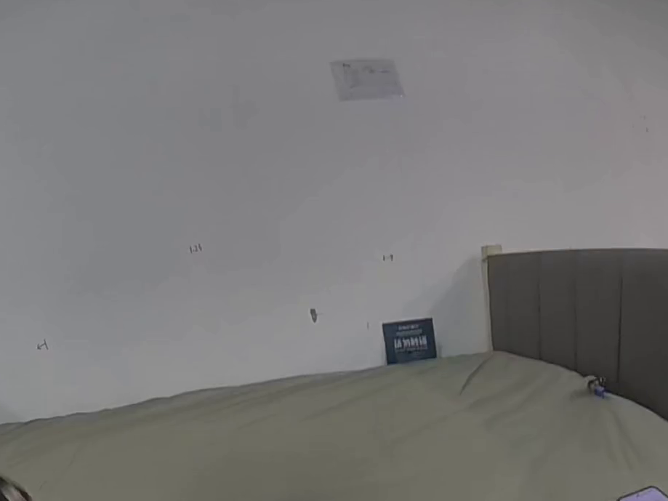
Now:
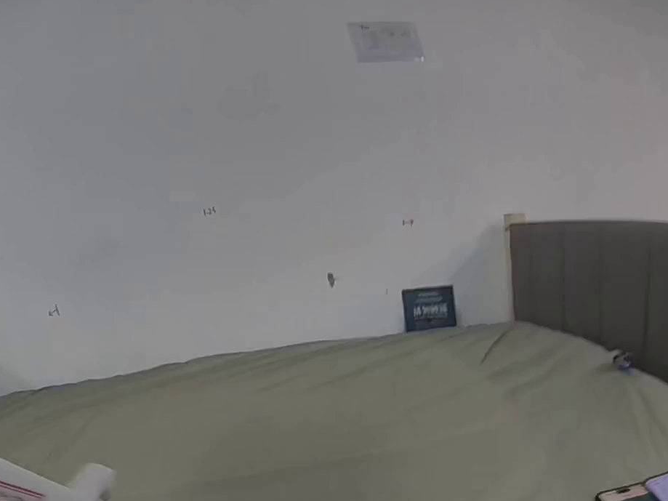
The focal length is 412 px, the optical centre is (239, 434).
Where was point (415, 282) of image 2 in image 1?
[395, 316]
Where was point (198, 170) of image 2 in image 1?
[184, 208]
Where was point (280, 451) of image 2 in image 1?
[265, 482]
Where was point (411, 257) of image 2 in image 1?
[392, 292]
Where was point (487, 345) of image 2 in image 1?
[465, 376]
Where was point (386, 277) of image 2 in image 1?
[367, 311]
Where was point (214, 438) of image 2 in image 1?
[200, 470]
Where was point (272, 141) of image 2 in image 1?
[256, 179]
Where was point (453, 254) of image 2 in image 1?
[432, 287]
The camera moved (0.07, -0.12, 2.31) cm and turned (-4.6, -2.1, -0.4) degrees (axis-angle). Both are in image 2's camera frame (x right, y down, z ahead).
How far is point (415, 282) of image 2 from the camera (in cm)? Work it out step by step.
In image 1: (395, 316)
Lens distortion: too large to triangulate
Estimated depth ≈ 117.7 cm
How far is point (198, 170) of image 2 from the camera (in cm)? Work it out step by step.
In image 1: (184, 208)
Lens distortion: too large to triangulate
Estimated depth ≈ 112.1 cm
